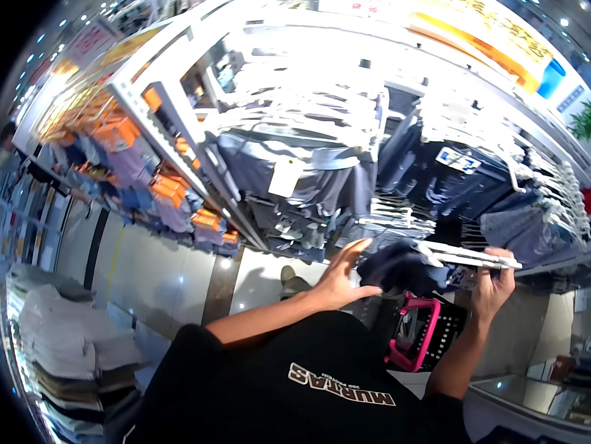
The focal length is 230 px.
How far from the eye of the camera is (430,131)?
0.347m

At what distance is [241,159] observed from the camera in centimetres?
43.3

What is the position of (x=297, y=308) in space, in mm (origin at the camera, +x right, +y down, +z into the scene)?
(1, 156, 389)

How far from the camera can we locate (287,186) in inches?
17.70

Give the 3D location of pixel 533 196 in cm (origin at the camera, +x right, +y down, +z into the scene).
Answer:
(58.9, -8.1, 32.6)

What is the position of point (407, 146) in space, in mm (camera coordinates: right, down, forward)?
(239, -170, 431)

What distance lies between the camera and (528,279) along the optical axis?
4.748 ft

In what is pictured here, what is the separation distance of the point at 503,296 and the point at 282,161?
1.486ft

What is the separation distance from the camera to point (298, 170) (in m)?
0.421

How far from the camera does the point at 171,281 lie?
171.8 cm

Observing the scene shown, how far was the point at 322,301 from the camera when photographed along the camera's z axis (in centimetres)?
39.0

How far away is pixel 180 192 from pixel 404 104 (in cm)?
65.4

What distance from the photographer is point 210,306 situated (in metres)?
1.601

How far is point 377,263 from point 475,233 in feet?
2.144

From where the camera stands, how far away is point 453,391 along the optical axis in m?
0.268

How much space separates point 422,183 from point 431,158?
4.10 inches
